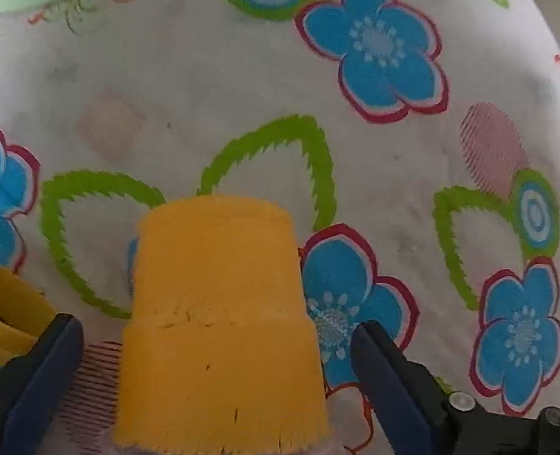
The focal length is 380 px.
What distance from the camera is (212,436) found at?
0.078 meters

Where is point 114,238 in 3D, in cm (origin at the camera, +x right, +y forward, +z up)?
(-6.9, 14.7, -0.5)

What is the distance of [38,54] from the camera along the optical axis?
0.504ft

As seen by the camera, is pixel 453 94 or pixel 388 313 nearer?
pixel 388 313

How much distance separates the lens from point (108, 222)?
14.7 cm

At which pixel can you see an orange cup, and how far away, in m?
(220, 328), 0.093 m

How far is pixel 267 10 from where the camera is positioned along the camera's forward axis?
0.574ft

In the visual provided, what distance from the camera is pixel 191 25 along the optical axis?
0.168m

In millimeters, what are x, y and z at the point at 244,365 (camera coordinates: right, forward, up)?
(-8, 89, -34)

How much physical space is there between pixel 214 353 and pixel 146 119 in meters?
0.114

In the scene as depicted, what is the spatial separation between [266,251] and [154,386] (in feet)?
0.158

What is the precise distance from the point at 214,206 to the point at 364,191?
82 millimetres

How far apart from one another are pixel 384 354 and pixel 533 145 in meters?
0.179

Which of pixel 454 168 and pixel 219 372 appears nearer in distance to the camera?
pixel 219 372

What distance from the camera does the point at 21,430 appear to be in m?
0.060

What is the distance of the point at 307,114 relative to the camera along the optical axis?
0.168 metres

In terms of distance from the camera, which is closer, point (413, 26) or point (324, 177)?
point (324, 177)

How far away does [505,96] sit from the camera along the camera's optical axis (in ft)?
0.625
